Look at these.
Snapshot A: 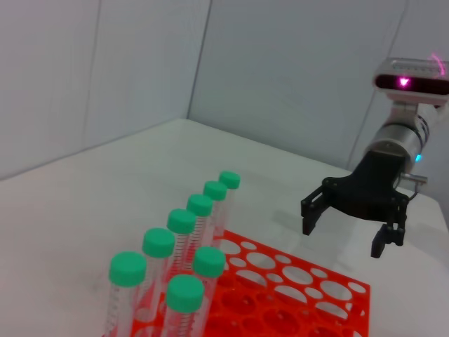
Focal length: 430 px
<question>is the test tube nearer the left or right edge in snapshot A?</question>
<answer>left</answer>
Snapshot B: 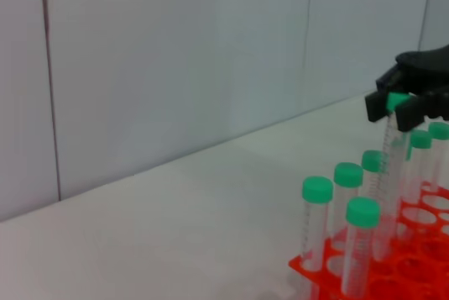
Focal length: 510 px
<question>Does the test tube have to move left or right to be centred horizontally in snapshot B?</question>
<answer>left</answer>
